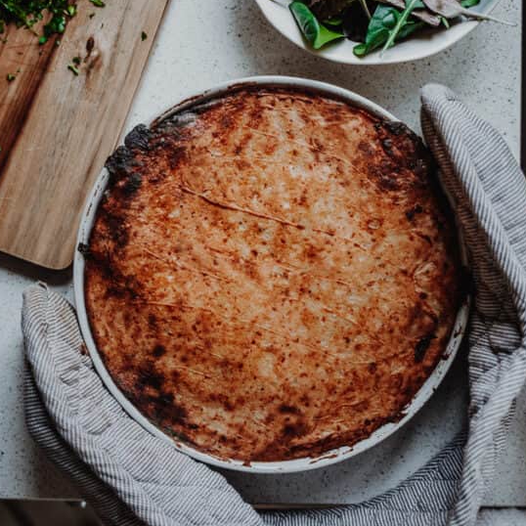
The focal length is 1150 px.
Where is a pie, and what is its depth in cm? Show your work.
Position in the image: (273, 274)
Opposite edges: (108, 365), (434, 181)
Size in the image = √((434 - 108)² + (365 - 181)²) = 374 px
True size ≈ 25.4 cm
Depth = focal length × true size / size in the image = 1150 × 25.4 / 374 = 78.1 cm
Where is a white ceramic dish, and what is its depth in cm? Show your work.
Position in the image: (176, 443)
Opposite edges: (153, 121), (335, 460)
Size in the image = √((335 - 153)² + (460 - 121)²) = 385 px
True size ≈ 26.0 cm
Depth = focal length × true size / size in the image = 1150 × 26.0 / 385 = 77.7 cm
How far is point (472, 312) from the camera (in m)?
0.794
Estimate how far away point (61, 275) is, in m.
0.837
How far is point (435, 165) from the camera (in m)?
0.785
